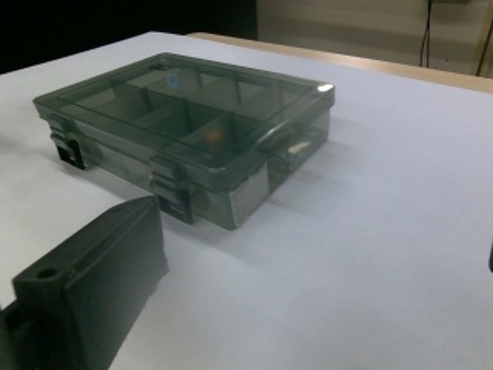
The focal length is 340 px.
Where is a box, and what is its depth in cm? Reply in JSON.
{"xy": [204, 128], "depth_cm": 21.2}
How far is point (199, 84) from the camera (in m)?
0.32
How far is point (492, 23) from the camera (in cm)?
123.1
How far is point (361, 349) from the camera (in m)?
0.14
